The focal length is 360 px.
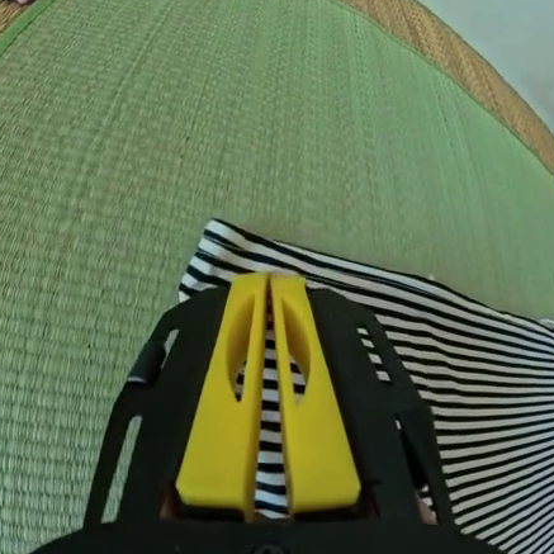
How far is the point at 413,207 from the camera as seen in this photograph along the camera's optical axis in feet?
1.381

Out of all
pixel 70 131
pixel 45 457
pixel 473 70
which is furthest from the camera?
pixel 473 70

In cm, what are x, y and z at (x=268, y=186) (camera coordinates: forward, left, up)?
(31.8, 0.8, 8.2)

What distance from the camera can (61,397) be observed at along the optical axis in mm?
182

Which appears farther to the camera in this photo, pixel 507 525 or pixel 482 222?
pixel 482 222

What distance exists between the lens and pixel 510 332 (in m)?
0.417

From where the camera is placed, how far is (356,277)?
0.315 meters

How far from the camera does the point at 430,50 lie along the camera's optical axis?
0.689 m

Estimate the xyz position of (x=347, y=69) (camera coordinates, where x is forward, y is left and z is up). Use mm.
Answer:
(469, -104, 304)

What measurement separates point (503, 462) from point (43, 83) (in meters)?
0.607

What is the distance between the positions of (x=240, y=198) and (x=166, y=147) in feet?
0.249

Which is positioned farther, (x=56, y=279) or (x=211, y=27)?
(x=211, y=27)

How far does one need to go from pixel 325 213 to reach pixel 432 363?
0.180 m

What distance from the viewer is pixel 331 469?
0.065 meters

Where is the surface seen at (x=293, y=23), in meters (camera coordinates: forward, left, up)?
(0.451, -0.026, 0.372)

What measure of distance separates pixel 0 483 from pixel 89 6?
442 mm

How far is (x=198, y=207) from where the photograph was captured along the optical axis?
0.276 meters

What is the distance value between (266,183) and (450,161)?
1.202 feet

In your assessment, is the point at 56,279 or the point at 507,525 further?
the point at 507,525

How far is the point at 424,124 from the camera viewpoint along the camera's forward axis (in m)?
0.519

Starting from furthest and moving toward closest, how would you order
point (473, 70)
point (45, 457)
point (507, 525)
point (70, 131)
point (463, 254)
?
1. point (473, 70)
2. point (463, 254)
3. point (507, 525)
4. point (70, 131)
5. point (45, 457)

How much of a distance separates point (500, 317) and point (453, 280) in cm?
8.9

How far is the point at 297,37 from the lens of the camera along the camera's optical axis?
44.1 cm
